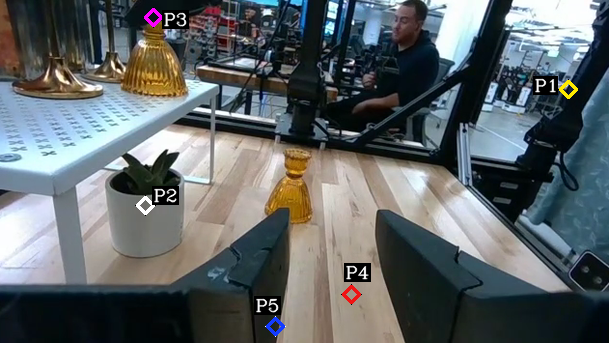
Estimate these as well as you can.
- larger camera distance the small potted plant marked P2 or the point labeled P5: the small potted plant marked P2
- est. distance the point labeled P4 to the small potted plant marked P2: 9.1 inches
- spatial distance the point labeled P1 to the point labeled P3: 34.4 inches
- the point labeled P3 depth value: 12.1 inches
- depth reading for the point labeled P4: 13.0 inches
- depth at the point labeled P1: 28.4 inches
